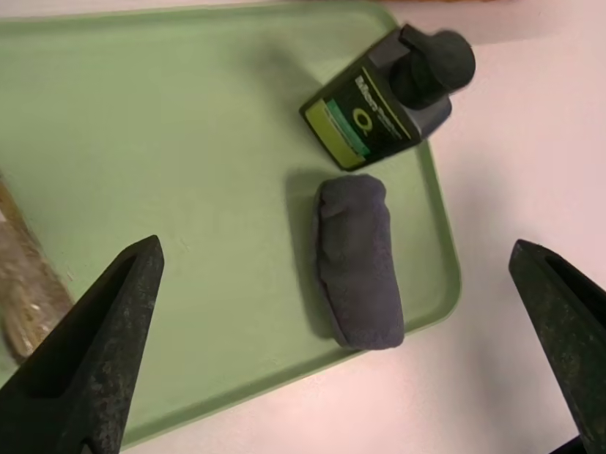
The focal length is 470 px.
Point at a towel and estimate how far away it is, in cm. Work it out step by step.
Position in the image: (357, 259)
Edges: (342, 175), (366, 350)
Span in the image = √((366 - 342)² + (350 - 175)²) = 177 px
Physical span ≈ 12.3 cm
Distance from the camera = focal length · physical span / span in the image = 470 · 12.3 / 177 = 32.7 cm
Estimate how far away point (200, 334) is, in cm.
32.5
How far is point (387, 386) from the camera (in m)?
0.38
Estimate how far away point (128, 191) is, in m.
0.31
